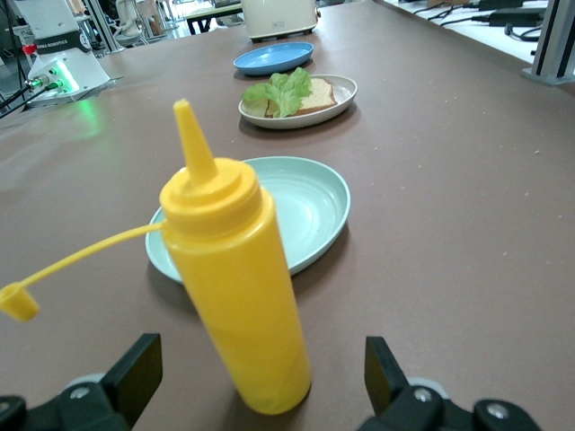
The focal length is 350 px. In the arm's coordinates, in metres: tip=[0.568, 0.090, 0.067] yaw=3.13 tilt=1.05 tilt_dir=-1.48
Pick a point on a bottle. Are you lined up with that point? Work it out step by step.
Bottle: pixel (220, 231)
Spot straight below the gripper: (266, 343)
Offset right in the picture: about -0.001 m
Offset up in the picture: about -0.001 m
Picture right, in the arm's axes = (cos(yaw), sin(yaw)) = (cos(3.13), sin(3.13)) = (-1.000, 0.012)
Picture up, in the arm's axes = (-sin(yaw), cos(yaw)) = (-0.012, -1.000)
Move = offset right * picture right + offset up * picture up = -0.001 * (-1.000, 0.012) + (-0.001) * (-0.012, -1.000) = (0.001, 0.001) m
New position = tip + move = (0.568, 0.090) + (0.001, 0.001) = (0.569, 0.091) m
Length of the move = sqrt(0.001^2 + 0.001^2) = 0.001 m
Lined up (within 0.02 m)? 0.001 < 0.02, so yes
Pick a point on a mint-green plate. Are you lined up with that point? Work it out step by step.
Mint-green plate: pixel (310, 192)
Spot straight below the gripper: (266, 343)
Offset right in the picture: about 0.025 m
Offset up in the picture: about 0.215 m
Picture right, in the arm's axes = (cos(yaw), sin(yaw)) = (cos(3.13), sin(3.13)) = (-1.000, 0.012)
Picture up, in the arm's axes = (-sin(yaw), cos(yaw)) = (-0.012, -1.000)
Move = offset right * picture right + offset up * picture up = 0.025 * (-1.000, 0.012) + 0.215 * (-0.012, -1.000) = (-0.028, -0.215) m
New position = tip + move = (0.568, 0.090) + (-0.028, -0.215) = (0.540, -0.125) m
Length of the move = sqrt((-0.028)^2 + (-0.215)^2) = 0.217 m
Lined up (within 0.02 m)? 0.217 >= 0.02, so no
